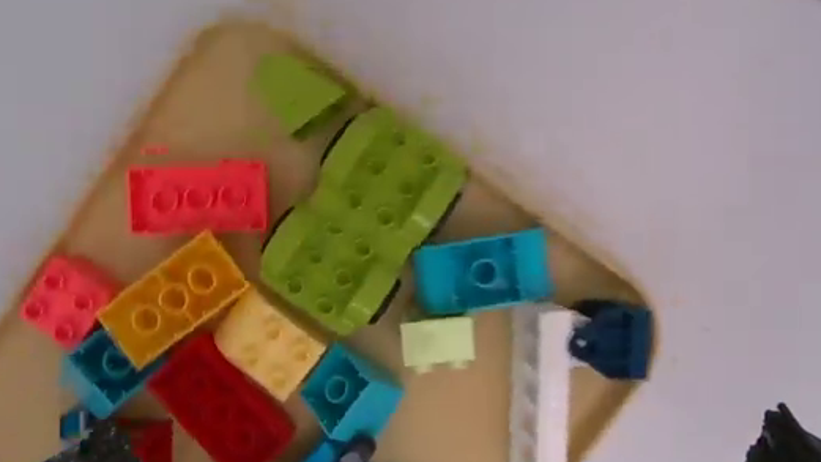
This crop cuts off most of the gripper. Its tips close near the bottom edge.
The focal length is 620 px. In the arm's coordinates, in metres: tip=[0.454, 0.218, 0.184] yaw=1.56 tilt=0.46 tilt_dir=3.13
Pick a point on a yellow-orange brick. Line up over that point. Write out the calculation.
Yellow-orange brick: at (257, 339)
Spot straight below the gripper: (435, 317)
Error right in the image ≈ -0.082 m
Error up in the image ≈ -0.012 m
Image right, in the arm's axes = (cos(yaw), sin(yaw)) = (cos(1.56), sin(1.56)) = (0.011, 1.000)
Image up, in the arm's axes = (-sin(yaw), cos(yaw)) = (-1.000, 0.011)
Move = error right × image right + error up × image up = -0.082 × (0.011, 1.000) + (-0.012) × (-1.000, 0.011) = (0.011, -0.082) m
Target = tip + move = (0.454, 0.218) + (0.011, -0.082) = (0.465, 0.136) m
Length of the move = √(0.011² + (-0.082)²) = 0.083 m
Lined up to begin with (within 0.02 m)? 0.083 ≥ 0.02, so no
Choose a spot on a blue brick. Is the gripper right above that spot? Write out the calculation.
Blue brick: at (495, 270)
Spot straight below the gripper: (435, 317)
Error right in the image ≈ 0.028 m
Error up in the image ≈ 0.020 m
Image right, in the arm's axes = (cos(yaw), sin(yaw)) = (cos(1.56), sin(1.56)) = (0.011, 1.000)
Image up, in the arm's axes = (-sin(yaw), cos(yaw)) = (-1.000, 0.011)
Move = error right × image right + error up × image up = 0.028 × (0.011, 1.000) + 0.020 × (-1.000, 0.011) = (-0.020, 0.028) m
Target = tip + move = (0.454, 0.218) + (-0.020, 0.028) = (0.434, 0.246) m
Length of the move = √((-0.020)² + 0.028²) = 0.034 m
Lined up (within 0.02 m)? 0.034 ≥ 0.02, so no
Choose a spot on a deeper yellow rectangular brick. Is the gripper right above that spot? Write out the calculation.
Deeper yellow rectangular brick: at (197, 281)
Spot straight below the gripper: (435, 317)
Error right in the image ≈ -0.109 m
Error up in the image ≈ 0.016 m
Image right, in the arm's axes = (cos(yaw), sin(yaw)) = (cos(1.56), sin(1.56)) = (0.011, 1.000)
Image up, in the arm's axes = (-sin(yaw), cos(yaw)) = (-1.000, 0.011)
Move = error right × image right + error up × image up = -0.109 × (0.011, 1.000) + 0.016 × (-1.000, 0.011) = (-0.017, -0.109) m
Target = tip + move = (0.454, 0.218) + (-0.017, -0.109) = (0.437, 0.109) m
Length of the move = √((-0.017)² + (-0.109)²) = 0.110 m
Lined up (within 0.02 m)? 0.110 ≥ 0.02, so no
